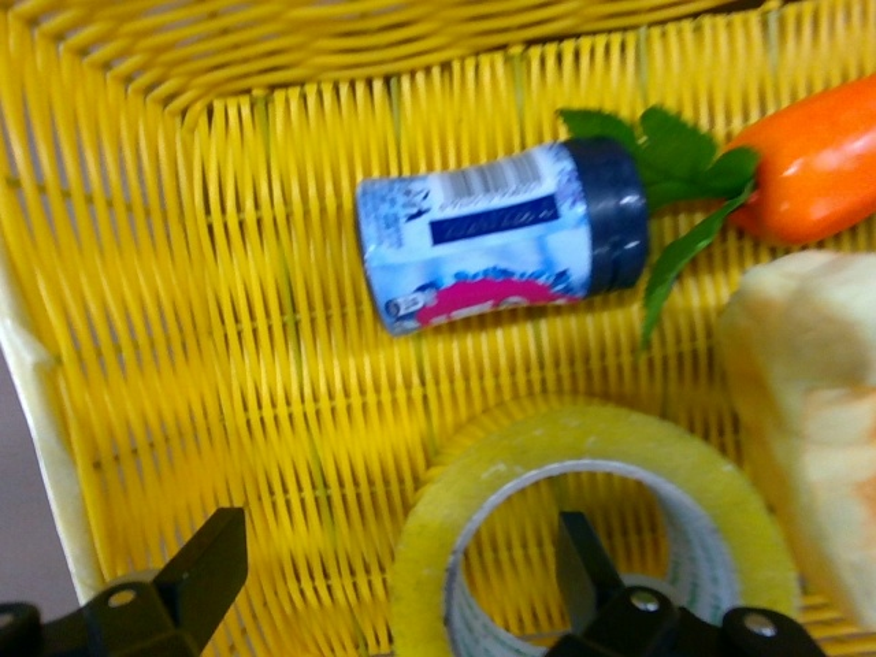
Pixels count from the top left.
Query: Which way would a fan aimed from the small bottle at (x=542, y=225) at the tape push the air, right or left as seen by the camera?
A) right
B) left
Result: A
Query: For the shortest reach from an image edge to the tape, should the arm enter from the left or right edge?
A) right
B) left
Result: A
